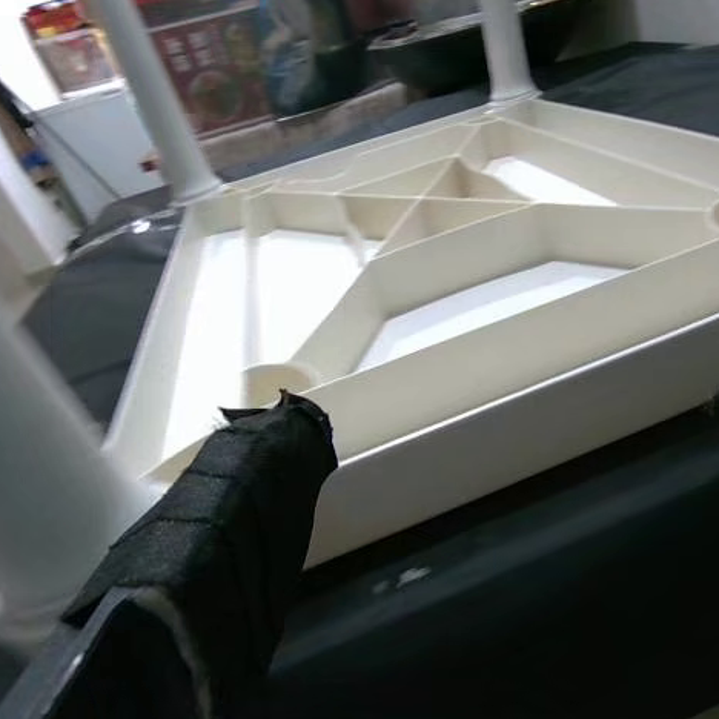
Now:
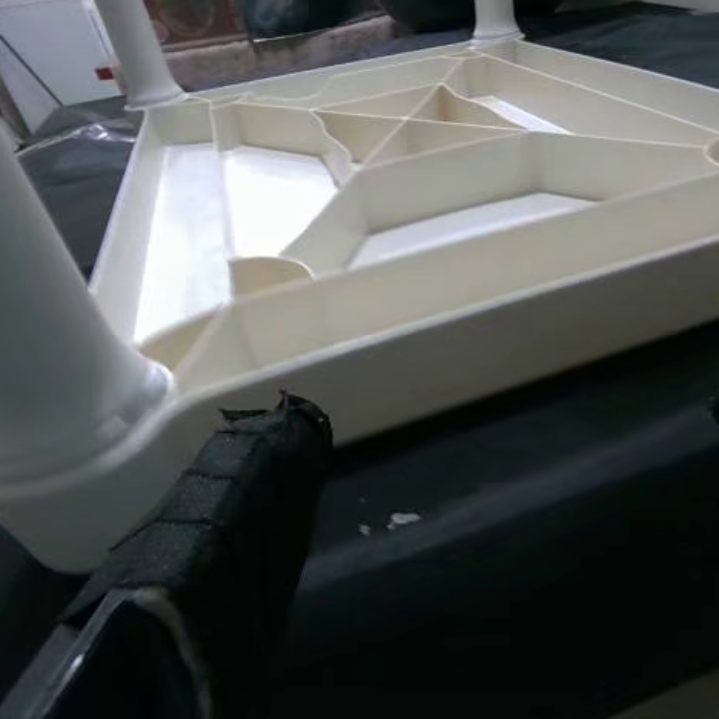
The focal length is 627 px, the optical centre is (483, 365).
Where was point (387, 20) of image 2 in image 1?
[400, 87]
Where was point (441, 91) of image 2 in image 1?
[457, 163]
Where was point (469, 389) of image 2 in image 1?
[487, 488]
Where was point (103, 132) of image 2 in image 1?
[149, 226]
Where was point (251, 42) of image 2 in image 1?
[276, 121]
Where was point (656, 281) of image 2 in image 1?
[665, 366]
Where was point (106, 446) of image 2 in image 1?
hidden
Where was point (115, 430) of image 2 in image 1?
hidden
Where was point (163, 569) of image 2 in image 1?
on the gripper
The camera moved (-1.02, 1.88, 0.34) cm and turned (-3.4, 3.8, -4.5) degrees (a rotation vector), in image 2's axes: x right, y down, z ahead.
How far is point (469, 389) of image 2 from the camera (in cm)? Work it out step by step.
Match in image 1: (487, 488)
Lens distortion: small
Corrected for the turn = (487, 488) rotated by (3.4, -3.8, 4.5) degrees = (437, 448)
Shift in y = 448 - 389 = 59 px
Pixels from centre = 448 - 365 = 83 px
Depth = (focal length * move down - pixels from centre * move ahead) / shift = (627 * 1.88 - 83 * 0.34) / 59 = (1178.76 - 28.22) / 59 = 1150.54 / 59 = 19.5 cm
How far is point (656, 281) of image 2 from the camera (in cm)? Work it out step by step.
Match in image 1: (665, 366)
Lens distortion: small
Corrected for the turn = (665, 366) rotated by (3.4, -3.8, 4.5) degrees = (622, 342)
Shift in y = 342 - 281 = 61 px
Pixels from centre = 342 - 365 = -23 px
Depth = (focal length * move down - pixels from centre * move ahead) / shift = (627 * 1.88 - (-23) * 0.34) / 61 = (1178.76 - (-7.82)) / 61 = 1186.58 / 61 = 19.5 cm
